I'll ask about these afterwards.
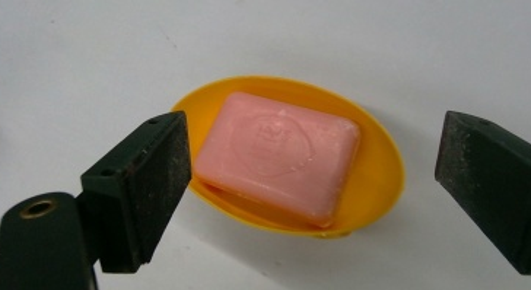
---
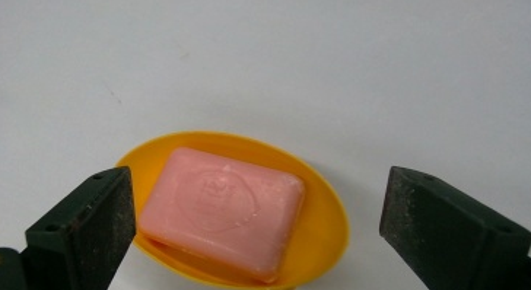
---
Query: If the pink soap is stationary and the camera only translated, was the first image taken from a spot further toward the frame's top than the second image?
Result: no
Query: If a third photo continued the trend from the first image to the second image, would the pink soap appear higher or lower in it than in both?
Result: lower
